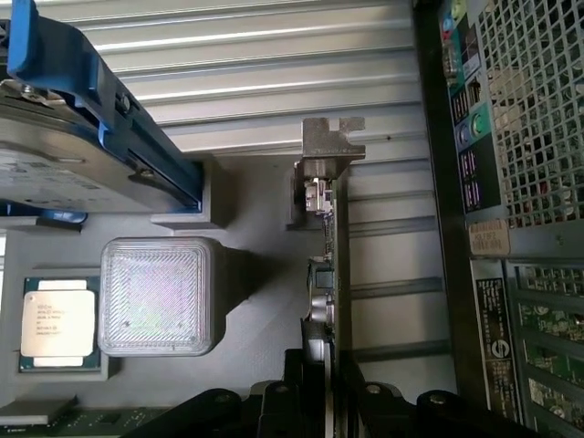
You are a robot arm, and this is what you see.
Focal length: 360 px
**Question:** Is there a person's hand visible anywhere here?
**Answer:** No, there is no human hand in view.

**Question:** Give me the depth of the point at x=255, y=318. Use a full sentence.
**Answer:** Judging by eye, the point at x=255, y=318 is 0.22 m from the camera.

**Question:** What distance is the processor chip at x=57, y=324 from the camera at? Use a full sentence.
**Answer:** From the lens, the processor chip at x=57, y=324 is about 0.21 m away.

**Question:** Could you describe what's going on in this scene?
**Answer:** Computer parts are set out on a grey fixture over a ribbed metallic-looking surface, seen from above. There is a processor, a clear plastic case, a blue-handled drive-like part and a circuit card with a metal bracket, which dark gripper fingers at the bottom seem to be holding or reaching for. A computer case with a mesh panel and colourful ports stands along the right side.

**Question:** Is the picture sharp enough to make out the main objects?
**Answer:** Yes, the main objects are easy to make out, though the image is slightly soft and small print is hard to read.

